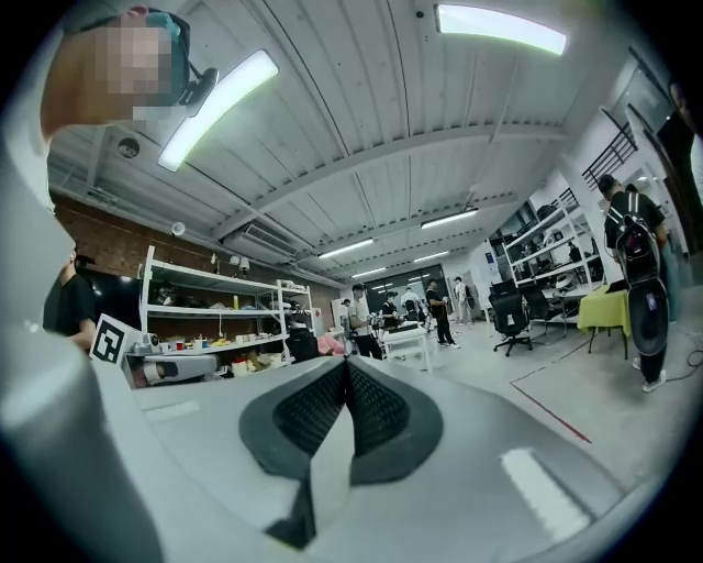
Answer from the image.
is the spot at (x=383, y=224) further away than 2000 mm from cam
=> Yep
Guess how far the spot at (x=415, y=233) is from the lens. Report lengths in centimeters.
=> The camera is separated from the spot at (x=415, y=233) by 410.5 cm.
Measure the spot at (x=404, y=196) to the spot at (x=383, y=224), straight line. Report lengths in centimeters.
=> Measured in 3D, the distance from the spot at (x=404, y=196) to the spot at (x=383, y=224) is 90.6 cm.
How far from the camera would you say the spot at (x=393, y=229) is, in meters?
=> The depth of the spot at (x=393, y=229) is 3.459 m.
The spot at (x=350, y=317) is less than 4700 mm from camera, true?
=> Yep
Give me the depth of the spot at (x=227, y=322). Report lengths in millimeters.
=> From the viewpoint of this photo, the spot at (x=227, y=322) is 2360 mm away.
